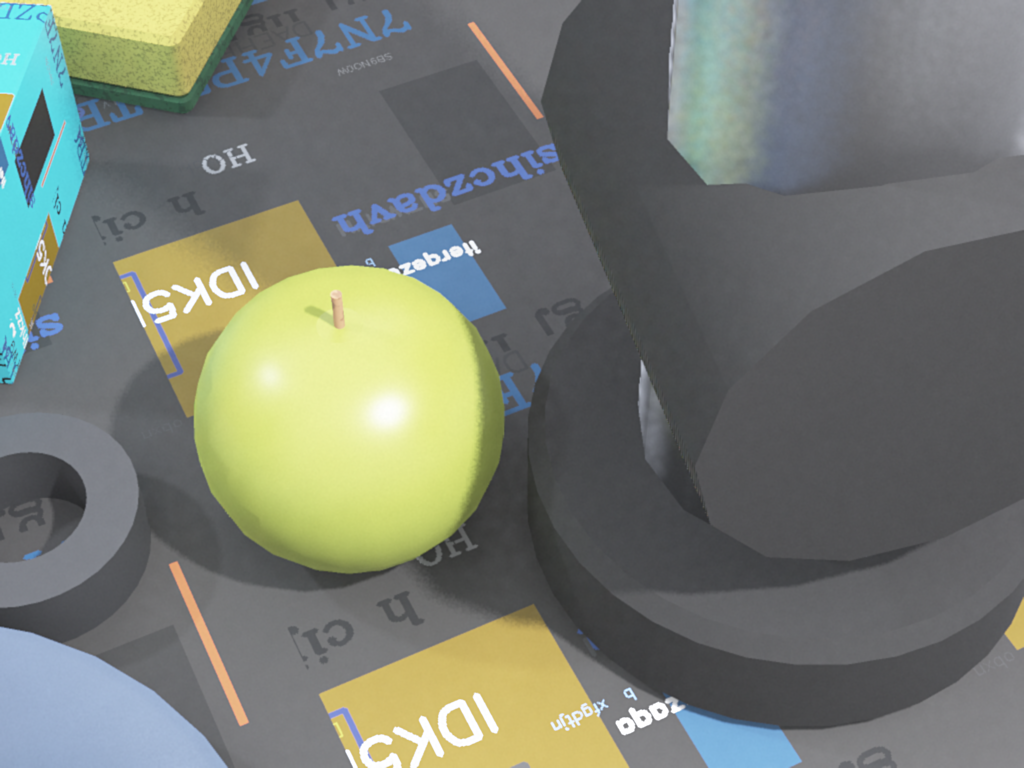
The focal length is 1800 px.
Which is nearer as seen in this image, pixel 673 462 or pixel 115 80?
pixel 673 462

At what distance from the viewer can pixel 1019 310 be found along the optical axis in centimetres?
31.9

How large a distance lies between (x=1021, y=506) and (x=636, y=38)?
0.461ft

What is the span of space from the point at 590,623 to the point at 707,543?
1.39 inches

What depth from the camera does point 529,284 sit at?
19.50 inches

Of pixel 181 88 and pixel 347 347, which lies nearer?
pixel 347 347

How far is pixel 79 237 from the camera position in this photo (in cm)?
50.7

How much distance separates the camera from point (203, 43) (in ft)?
1.761

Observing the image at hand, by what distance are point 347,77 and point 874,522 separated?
25.5cm

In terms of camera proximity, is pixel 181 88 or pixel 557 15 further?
pixel 557 15

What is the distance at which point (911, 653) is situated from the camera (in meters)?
0.387

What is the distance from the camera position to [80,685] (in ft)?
1.291

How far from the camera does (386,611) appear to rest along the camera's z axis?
0.429m

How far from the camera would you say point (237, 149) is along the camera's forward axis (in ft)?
1.737

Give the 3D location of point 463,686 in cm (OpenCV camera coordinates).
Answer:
(-1.1, 7.0, 41.6)

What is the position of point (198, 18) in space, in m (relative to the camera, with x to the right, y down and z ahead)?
(-0.092, -0.107, 0.529)

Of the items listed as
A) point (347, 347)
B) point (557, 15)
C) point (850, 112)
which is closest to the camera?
point (850, 112)

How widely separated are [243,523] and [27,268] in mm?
115

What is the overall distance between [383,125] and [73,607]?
0.614 ft

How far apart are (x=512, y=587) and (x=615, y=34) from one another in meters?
0.141

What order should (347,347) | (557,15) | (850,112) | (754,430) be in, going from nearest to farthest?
(850,112), (754,430), (347,347), (557,15)

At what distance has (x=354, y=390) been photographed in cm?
38.9

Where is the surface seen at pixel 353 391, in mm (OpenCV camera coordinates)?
(-34, 2, 389)
